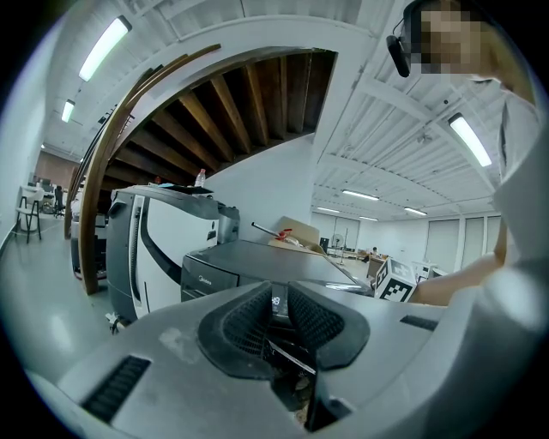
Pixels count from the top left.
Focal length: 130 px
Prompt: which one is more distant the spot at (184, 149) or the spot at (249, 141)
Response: the spot at (249, 141)

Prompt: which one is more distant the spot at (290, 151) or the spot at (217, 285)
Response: the spot at (290, 151)

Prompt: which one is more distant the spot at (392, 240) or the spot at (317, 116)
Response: the spot at (392, 240)

